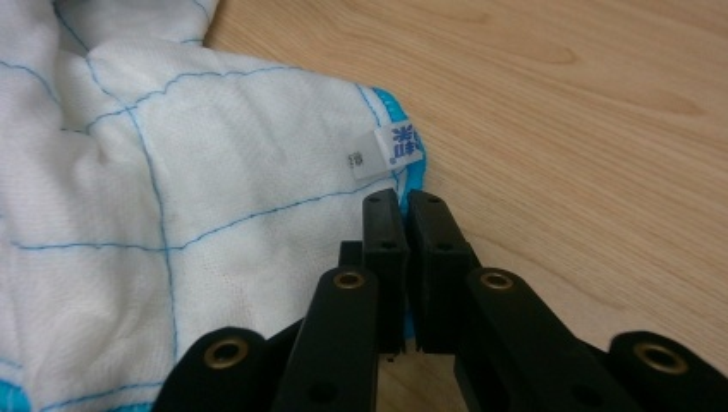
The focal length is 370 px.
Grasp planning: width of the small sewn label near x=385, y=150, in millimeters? Somewhere near 12 millimeters.
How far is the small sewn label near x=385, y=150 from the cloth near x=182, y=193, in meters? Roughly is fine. My estimate is 0.07 meters.
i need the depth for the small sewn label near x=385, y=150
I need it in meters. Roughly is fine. The camera is 0.11 meters from the small sewn label near x=385, y=150.
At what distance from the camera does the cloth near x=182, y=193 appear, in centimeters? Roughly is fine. Around 12 centimeters.
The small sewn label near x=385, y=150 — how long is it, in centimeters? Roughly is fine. I'd say 2 centimeters.
